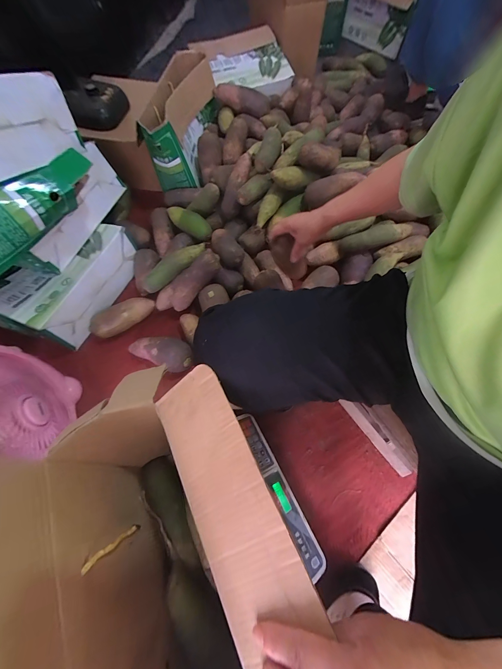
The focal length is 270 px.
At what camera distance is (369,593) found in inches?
18.06

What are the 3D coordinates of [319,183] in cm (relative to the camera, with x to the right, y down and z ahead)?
(19.4, -42.7, 75.8)

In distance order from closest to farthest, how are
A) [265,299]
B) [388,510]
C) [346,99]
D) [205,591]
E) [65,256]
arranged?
[265,299]
[205,591]
[388,510]
[65,256]
[346,99]

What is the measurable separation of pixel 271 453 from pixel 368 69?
5.609 ft

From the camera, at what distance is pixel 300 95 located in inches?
40.01

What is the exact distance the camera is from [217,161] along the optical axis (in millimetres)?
931

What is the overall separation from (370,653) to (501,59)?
393 mm

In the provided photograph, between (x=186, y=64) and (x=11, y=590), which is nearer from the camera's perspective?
(x=11, y=590)

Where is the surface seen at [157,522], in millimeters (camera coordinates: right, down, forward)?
(-153, 307, 438)

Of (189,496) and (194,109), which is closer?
(189,496)

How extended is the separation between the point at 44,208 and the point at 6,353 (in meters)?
0.308

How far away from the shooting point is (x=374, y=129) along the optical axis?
1.114 metres

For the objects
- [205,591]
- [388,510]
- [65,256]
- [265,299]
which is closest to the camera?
[265,299]

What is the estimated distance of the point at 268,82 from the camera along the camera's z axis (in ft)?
3.486

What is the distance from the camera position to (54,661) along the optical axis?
0.205m

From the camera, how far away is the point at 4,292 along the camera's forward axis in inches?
28.58

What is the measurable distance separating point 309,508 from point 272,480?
10.2 cm

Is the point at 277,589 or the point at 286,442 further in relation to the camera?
the point at 286,442

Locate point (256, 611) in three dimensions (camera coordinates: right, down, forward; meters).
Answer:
(0.004, 0.213, 0.207)

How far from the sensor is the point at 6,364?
54.1cm

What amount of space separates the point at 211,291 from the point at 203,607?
60.2 cm

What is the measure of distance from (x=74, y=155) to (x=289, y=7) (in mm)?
1059

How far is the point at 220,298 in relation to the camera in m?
0.713
